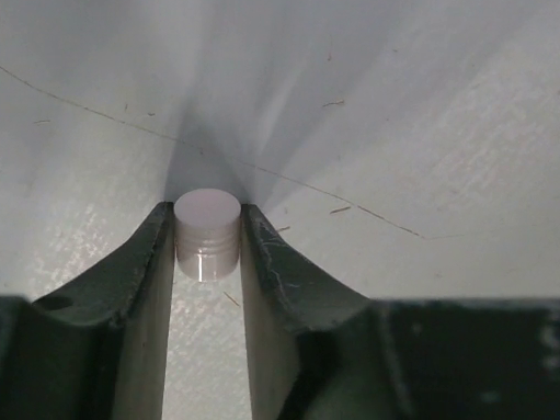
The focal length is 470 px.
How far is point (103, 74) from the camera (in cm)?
13.1
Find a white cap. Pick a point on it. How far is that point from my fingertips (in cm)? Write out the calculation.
Where the fingertips would meet: at (209, 218), depth ≈ 14.9 cm
White cap: at (206, 208), depth ≈ 14.1 cm
Ahead = object depth − fingertip depth = 14.1 − 14.9 = -0.8 cm
Right of the fingertips ≈ -0.1 cm
Down from the fingertips ≈ -0.4 cm
Straight-line distance = √(ahead² + right² + down²) = √((-0.8)² + (-0.1)² + (-0.4)²) = 0.9 cm
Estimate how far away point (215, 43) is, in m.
0.125
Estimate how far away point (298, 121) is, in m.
0.136
